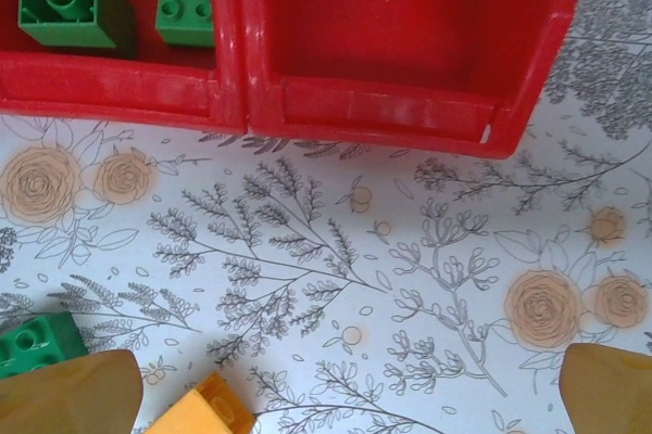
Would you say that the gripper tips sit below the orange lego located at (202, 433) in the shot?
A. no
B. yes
A
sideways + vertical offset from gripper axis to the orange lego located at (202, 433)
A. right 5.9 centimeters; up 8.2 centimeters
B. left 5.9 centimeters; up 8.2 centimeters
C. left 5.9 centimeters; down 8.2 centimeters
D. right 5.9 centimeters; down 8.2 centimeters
C
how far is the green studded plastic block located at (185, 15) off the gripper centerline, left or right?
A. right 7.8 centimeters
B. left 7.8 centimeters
B
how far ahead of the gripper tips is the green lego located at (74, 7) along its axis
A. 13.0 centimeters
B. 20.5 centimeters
A
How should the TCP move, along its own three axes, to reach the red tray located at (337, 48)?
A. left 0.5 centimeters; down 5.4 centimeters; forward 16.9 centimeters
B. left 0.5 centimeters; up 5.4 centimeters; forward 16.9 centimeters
B
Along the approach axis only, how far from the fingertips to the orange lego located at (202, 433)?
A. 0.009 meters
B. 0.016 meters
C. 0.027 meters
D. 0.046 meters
D
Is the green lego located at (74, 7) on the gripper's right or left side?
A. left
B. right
A
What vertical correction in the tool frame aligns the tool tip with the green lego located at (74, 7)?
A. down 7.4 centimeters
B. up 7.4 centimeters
B
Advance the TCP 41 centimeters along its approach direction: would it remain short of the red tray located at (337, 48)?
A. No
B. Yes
A
